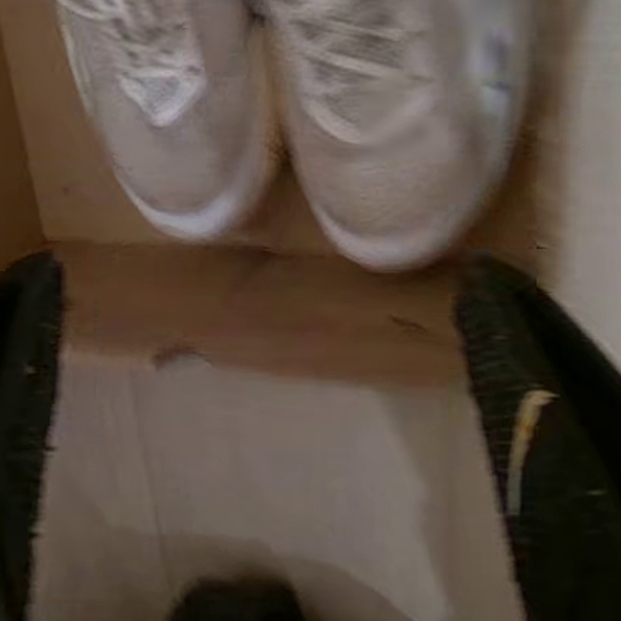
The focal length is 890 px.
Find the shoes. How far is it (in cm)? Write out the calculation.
Location: (390, 111)
Edges: (61, 39), (535, 39)
Apparent size = 535 − 61 = 474 px
Actual size ≈ 22.4 cm
Distance = focal length × actual size / apparent size = 890 × 22.4 / 474 = 42.1 cm
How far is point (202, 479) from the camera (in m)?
0.607
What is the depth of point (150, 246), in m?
0.532
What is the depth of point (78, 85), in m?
0.510
